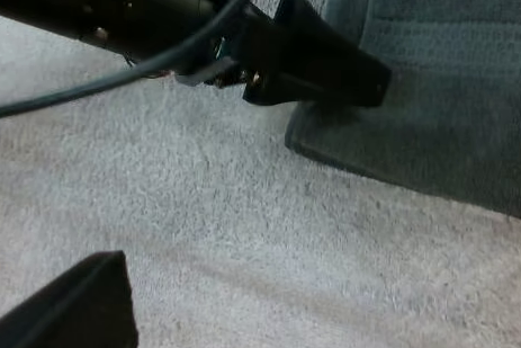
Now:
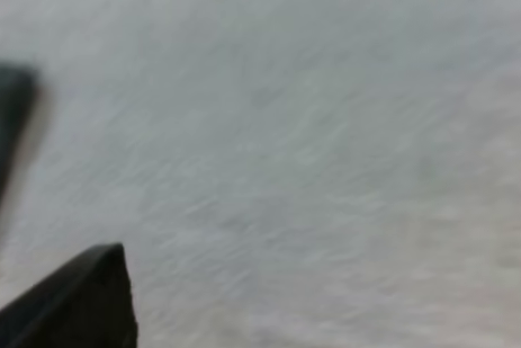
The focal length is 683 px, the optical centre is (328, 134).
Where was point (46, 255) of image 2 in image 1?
[111, 108]
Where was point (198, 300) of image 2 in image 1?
[273, 153]
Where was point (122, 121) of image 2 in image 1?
out of view
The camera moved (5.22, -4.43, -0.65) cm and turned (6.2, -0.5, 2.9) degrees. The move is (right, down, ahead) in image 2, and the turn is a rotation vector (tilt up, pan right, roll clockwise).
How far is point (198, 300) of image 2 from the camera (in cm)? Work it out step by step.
Same point in image 1: (273, 153)
Lens distortion: small
With the camera's turn undone = (273, 153) rotated by (-6.2, 0.5, -2.9) degrees = (281, 230)
Disparity in x = 281 − 198 = 83 px
Pixels from centre = 281 − 328 = -47 px
Depth = (focal length × move right − pixels from centre × move ahead) / disparity = (683 × 5.22 − (-47) × (-0.65)) / 83 = (3565.26 − 30.55) / 83 = 3534.71 / 83 = 42.6 cm
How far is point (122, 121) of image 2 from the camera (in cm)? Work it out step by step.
Same point in image 1: out of view, so can't triangulate
Depth ≈ 50.1 cm
